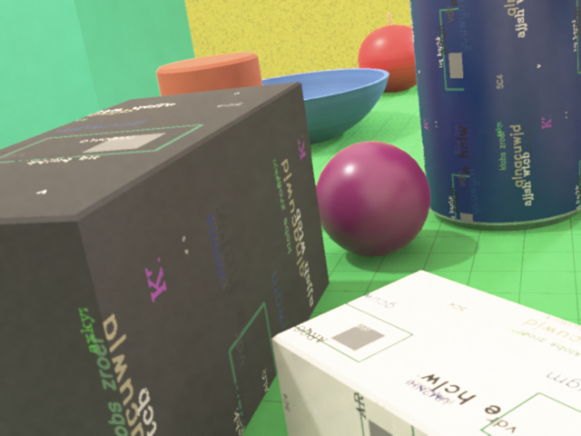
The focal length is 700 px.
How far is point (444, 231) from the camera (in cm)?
28.0
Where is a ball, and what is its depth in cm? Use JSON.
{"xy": [372, 198], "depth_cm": 24.1}
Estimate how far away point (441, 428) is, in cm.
10.2
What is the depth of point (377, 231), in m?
0.24
